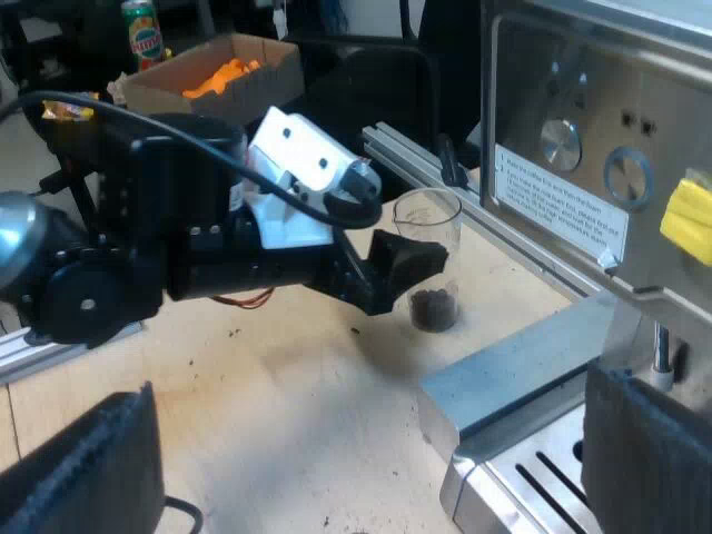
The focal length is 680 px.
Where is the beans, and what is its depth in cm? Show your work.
Location: (435, 306)
Endpoints: (409, 311), (457, 311)
Size in the image = 457 − 409 = 48 px
Real size ≈ 4.0 cm
Distance = focal length × real size / size in the image = 680 × 4.0 / 48 = 56.7 cm
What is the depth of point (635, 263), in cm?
22.8
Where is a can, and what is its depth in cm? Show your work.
Location: (140, 30)
Endpoints: (128, 36), (159, 30)
Size in the image = √((159 − 128)² + (36 − 30)²) = 32 px
Real size ≈ 4.9 cm
Distance = focal length × real size / size in the image = 680 × 4.9 / 32 = 104.1 cm
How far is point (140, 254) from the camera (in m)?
0.35
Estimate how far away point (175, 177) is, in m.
0.34
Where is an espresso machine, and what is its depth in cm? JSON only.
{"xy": [579, 168], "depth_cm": 23.4}
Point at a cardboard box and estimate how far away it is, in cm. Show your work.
Location: (258, 98)
Endpoints: (150, 67), (302, 88)
Size in the image = √((302 − 150)² + (88 − 67)²) = 153 px
Real size ≈ 23.4 cm
Distance = focal length × real size / size in the image = 680 × 23.4 / 153 = 104.0 cm
